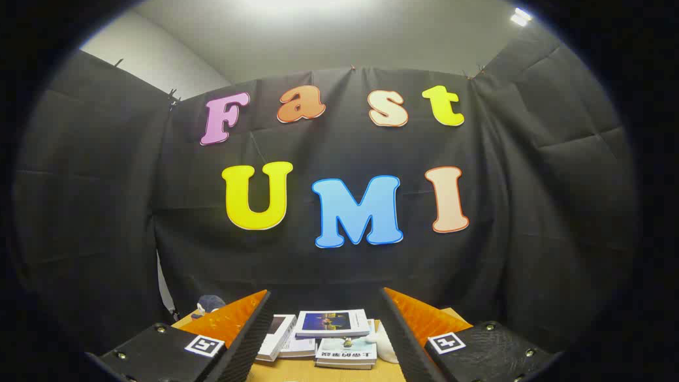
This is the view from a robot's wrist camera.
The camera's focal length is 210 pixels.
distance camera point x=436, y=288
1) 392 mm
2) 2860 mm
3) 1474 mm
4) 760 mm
4
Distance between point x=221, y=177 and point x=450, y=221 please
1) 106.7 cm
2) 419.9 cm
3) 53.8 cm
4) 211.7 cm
1
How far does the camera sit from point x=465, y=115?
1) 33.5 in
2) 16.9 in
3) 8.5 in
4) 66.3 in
1
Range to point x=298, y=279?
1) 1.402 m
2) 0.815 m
2
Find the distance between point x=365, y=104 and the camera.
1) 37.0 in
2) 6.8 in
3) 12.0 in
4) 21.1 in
1
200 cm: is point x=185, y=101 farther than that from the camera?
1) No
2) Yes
1
